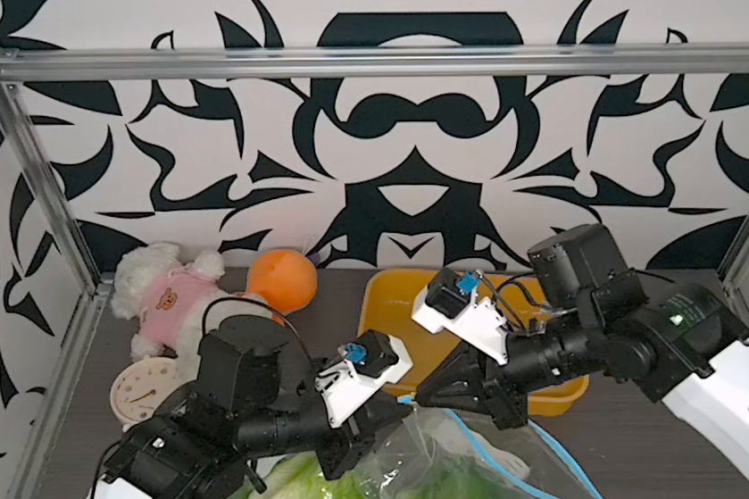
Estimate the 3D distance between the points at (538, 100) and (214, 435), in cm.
75.7
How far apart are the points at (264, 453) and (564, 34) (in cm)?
73.4
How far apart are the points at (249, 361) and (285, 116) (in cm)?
62.8
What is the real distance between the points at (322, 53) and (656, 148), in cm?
55.4
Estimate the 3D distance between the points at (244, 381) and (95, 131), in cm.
71.1
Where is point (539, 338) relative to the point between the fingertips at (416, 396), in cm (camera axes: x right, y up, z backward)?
10.2, 5.6, 7.9
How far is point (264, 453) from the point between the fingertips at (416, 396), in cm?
16.3
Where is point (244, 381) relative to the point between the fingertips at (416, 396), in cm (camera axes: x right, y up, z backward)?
-14.1, 2.2, 13.5
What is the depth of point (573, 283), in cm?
55.0
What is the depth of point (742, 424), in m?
0.464
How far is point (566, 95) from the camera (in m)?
1.014
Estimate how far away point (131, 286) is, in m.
1.086
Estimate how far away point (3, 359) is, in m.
1.005
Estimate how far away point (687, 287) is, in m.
0.512
